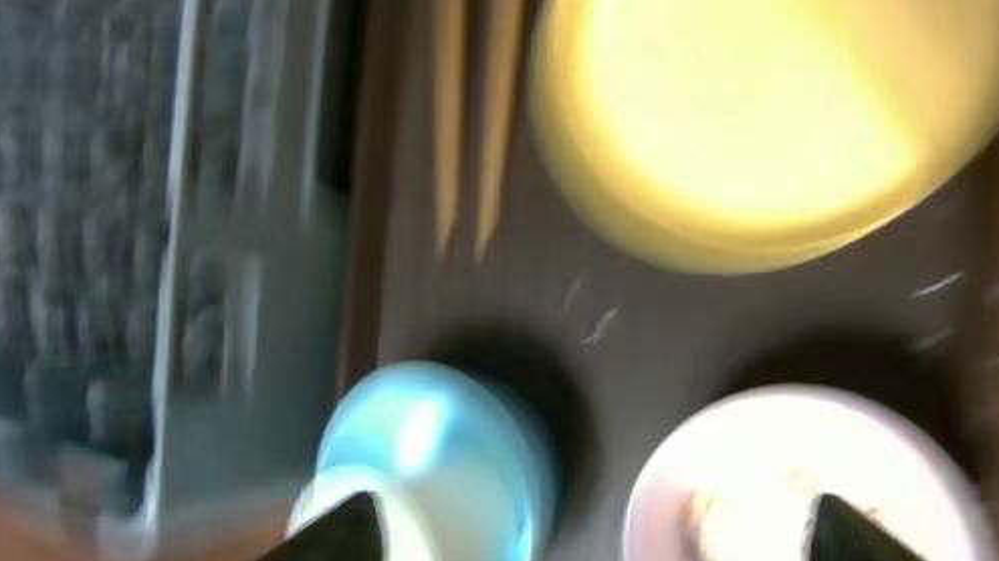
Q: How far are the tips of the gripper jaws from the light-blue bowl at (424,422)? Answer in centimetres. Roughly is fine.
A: ~23 centimeters.
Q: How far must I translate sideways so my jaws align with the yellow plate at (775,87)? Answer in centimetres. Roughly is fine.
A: Right: 8 centimeters.
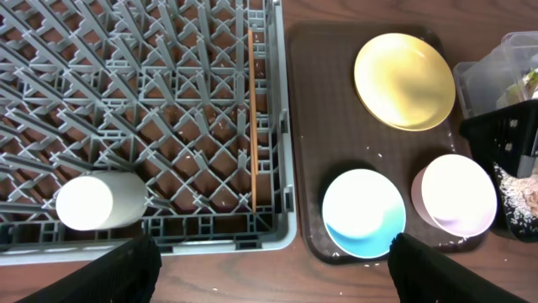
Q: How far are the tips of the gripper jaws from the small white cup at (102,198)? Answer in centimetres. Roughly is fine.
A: ~27 centimeters.
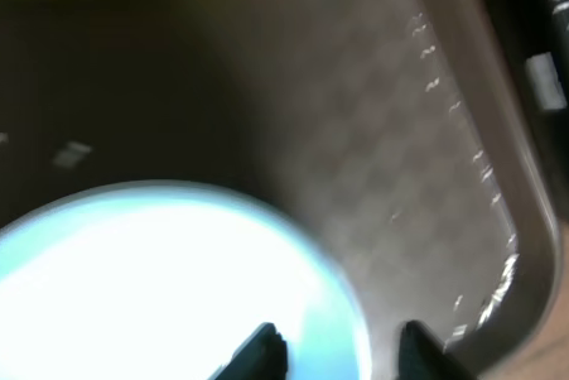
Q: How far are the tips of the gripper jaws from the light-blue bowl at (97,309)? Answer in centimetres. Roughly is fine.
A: ~9 centimeters.
